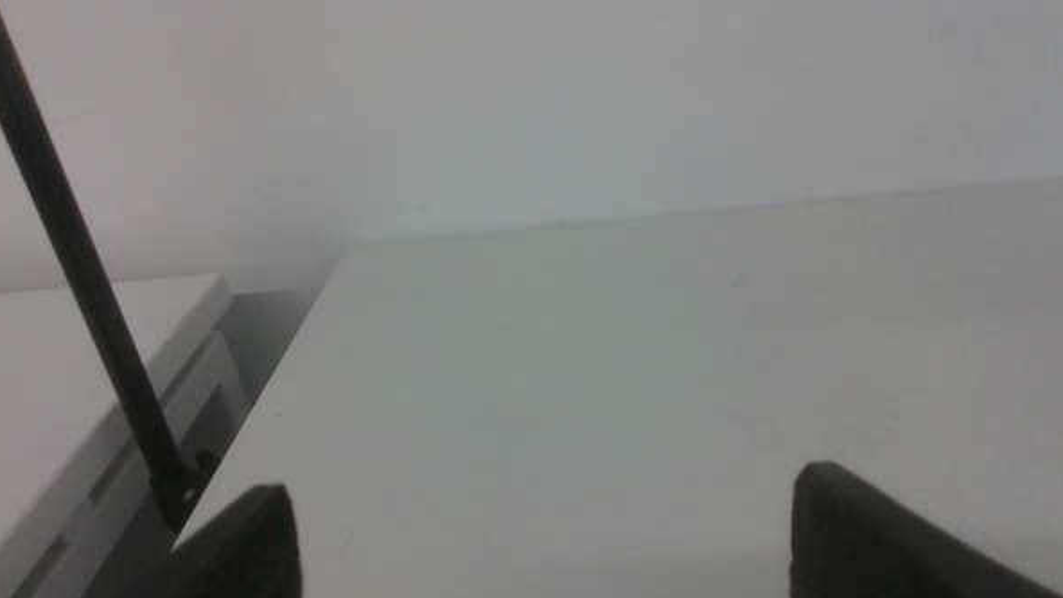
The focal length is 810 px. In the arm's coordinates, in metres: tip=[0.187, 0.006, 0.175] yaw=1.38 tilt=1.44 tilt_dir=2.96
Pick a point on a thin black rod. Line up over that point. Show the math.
Thin black rod: at (78, 270)
Going straight down, the gripper lands: below the picture
Offset right in the picture ~ -0.242 m
Offset up in the picture ~ 0.295 m
Picture right, in the arm's axes = (cos(yaw), sin(yaw)) = (cos(1.38), sin(1.38)) = (0.190, 0.982)
Picture up, in the arm's axes = (-sin(yaw), cos(yaw)) = (-0.982, 0.190)
Move = offset right * picture right + offset up * picture up = -0.242 * (0.190, 0.982) + 0.295 * (-0.982, 0.190) = (-0.336, -0.182) m
Target = tip + move = (0.187, 0.006) + (-0.336, -0.182) = (-0.149, -0.176) m
Length of the move = sqrt((-0.336)**2 + (-0.182)**2) = 0.382 m
Lined up to begin with (within 0.02 m)? 0.382 >= 0.02, so no
